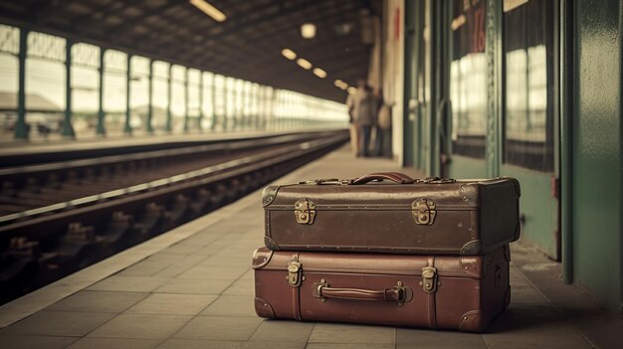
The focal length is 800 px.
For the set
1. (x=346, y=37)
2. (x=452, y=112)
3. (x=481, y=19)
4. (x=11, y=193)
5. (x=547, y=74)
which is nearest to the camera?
(x=547, y=74)

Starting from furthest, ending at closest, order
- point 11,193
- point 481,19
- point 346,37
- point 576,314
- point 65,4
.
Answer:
point 346,37 → point 65,4 → point 11,193 → point 481,19 → point 576,314

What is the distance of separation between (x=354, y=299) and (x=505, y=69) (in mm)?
3593

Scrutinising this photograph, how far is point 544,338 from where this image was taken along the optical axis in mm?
3180

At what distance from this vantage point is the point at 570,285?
4184 millimetres

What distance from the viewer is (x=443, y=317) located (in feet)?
10.8

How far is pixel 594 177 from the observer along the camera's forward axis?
12.2 feet

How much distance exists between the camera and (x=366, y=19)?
1188 inches

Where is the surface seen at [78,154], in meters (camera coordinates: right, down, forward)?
(-5.56, -0.47, 18.95)

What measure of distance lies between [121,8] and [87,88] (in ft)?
12.0

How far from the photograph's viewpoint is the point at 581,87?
12.9ft

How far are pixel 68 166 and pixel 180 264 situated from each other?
405 inches

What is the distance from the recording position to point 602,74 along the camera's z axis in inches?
141

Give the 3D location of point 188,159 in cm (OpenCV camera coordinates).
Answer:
(-343, -42, 2217)

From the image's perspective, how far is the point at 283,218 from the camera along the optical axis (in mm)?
3641

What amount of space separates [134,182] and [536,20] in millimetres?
9898

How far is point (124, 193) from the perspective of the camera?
11.0 metres

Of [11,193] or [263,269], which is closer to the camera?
[263,269]

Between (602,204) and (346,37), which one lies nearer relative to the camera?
(602,204)

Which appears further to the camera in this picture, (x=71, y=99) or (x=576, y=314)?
(x=71, y=99)

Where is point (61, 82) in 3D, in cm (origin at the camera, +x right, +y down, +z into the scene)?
(-801, -296, 2545)

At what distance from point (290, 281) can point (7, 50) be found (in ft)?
65.8

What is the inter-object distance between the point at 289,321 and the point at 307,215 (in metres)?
0.50
